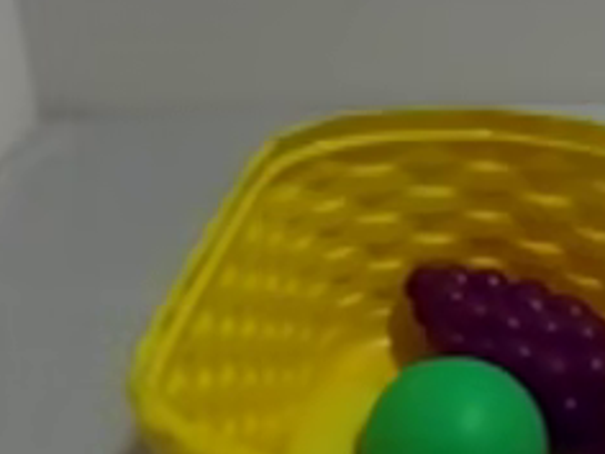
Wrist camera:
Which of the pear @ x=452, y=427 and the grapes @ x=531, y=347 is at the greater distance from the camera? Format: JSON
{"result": "grapes"}

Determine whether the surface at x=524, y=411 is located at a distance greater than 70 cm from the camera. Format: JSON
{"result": false}

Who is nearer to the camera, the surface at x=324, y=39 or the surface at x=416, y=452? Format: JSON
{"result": "surface at x=416, y=452"}

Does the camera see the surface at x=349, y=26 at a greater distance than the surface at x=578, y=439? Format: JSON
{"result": true}

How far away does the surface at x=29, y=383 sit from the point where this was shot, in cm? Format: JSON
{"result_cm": 50.8}

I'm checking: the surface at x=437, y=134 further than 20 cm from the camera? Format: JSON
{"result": true}

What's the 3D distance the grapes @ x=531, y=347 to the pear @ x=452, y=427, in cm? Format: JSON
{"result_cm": 7.7}

